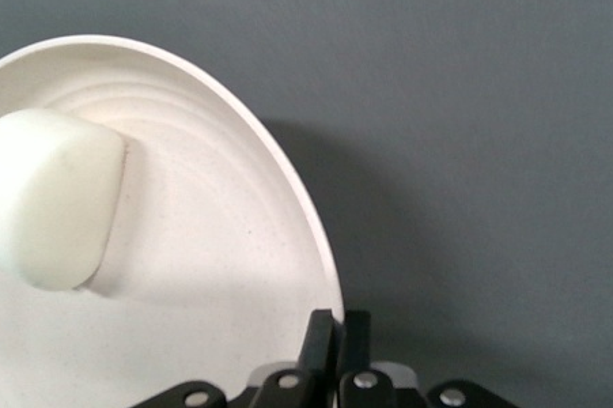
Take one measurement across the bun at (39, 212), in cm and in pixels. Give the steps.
True size ≈ 5.4 cm
Edge pixels: (21, 280), (67, 114)
Size in pixels = √((67 − 21)² + (280 − 114)²) = 172 px
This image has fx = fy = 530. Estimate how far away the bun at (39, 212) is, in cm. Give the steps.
Distance = focal length × true size / size in pixels = 530 × 5.4 / 172 = 16.6 cm
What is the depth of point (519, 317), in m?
0.21
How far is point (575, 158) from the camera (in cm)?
20.4
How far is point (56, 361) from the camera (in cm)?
20.1
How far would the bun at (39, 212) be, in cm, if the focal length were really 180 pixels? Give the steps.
Distance = focal length × true size / size in pixels = 180 × 5.4 / 172 = 5.7 cm
